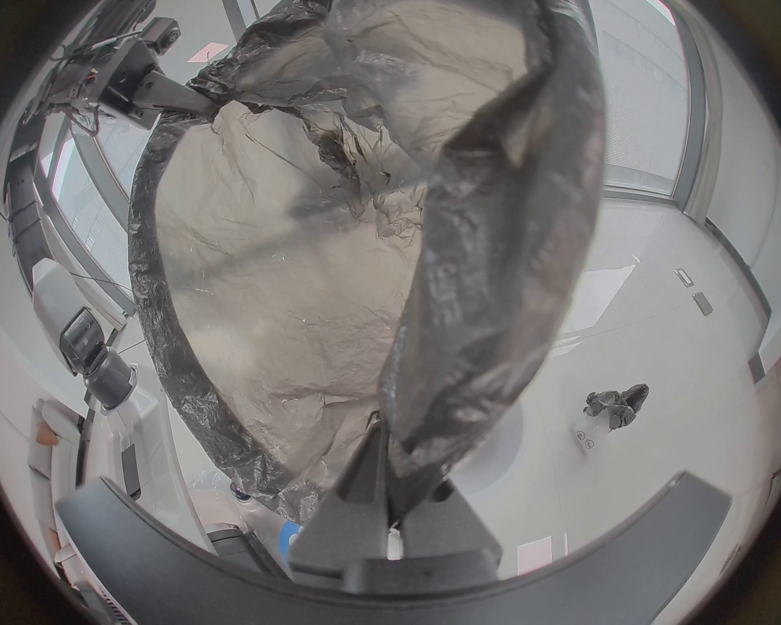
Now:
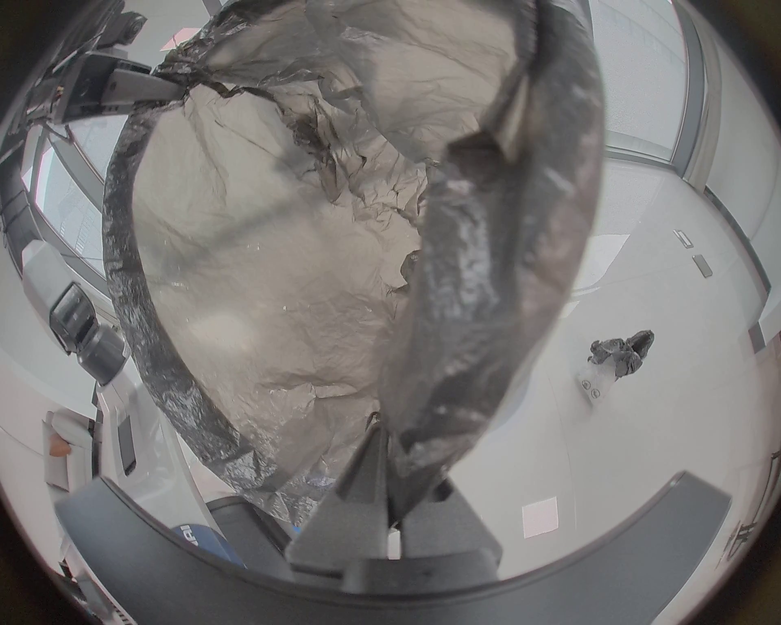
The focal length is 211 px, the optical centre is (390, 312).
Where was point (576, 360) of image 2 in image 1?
[571, 411]
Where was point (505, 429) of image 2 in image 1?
[499, 478]
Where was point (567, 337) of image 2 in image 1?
[564, 387]
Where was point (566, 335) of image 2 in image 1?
[563, 385]
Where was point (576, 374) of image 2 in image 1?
[571, 424]
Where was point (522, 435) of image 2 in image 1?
[515, 485]
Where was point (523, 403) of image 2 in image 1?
[517, 453]
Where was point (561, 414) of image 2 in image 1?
[555, 463]
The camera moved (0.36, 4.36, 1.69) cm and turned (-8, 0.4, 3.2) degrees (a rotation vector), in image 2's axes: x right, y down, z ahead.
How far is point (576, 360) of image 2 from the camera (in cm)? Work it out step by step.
Match in image 1: (571, 411)
Lens distortion: too large to triangulate
Estimated depth ~ 41.1 cm
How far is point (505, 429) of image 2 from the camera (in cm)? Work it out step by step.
Match in image 1: (499, 478)
Lens distortion: too large to triangulate
Estimated depth ~ 39.0 cm
